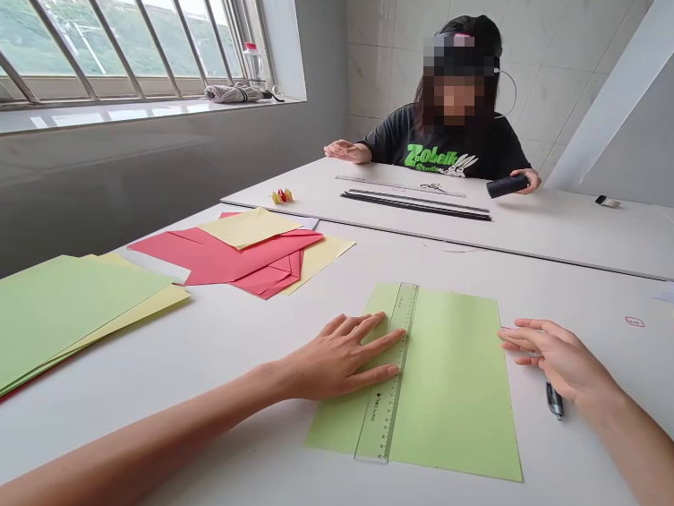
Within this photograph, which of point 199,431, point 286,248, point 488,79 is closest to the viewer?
point 199,431

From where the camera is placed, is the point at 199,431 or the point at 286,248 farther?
the point at 286,248

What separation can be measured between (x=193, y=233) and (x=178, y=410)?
1.487ft

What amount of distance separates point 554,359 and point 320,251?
440 millimetres

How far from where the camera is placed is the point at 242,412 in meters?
0.26

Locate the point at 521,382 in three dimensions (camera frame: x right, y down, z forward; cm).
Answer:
(22.4, 21.3, 28.9)

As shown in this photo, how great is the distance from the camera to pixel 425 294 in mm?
444

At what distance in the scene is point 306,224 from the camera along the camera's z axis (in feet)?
2.16

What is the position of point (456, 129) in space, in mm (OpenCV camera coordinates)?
(371, -509, 862)

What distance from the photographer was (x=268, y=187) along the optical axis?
823 millimetres

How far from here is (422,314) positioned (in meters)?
0.40

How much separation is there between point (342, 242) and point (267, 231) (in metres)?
0.15

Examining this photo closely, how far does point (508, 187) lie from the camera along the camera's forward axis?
68.6 cm

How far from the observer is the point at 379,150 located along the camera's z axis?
3.577 ft

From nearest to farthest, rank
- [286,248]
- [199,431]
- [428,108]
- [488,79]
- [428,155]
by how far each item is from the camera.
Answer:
[199,431], [286,248], [488,79], [428,108], [428,155]

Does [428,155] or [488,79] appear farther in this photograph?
[428,155]

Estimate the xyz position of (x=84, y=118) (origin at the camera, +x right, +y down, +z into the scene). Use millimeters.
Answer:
(-592, -427, 919)

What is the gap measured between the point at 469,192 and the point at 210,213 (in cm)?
69.8

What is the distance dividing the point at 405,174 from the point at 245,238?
647 mm

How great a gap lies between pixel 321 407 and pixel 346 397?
0.094 feet

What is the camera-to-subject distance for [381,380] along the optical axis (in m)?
0.30

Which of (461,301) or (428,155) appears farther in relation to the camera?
(428,155)

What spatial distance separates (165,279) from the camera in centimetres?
51.1
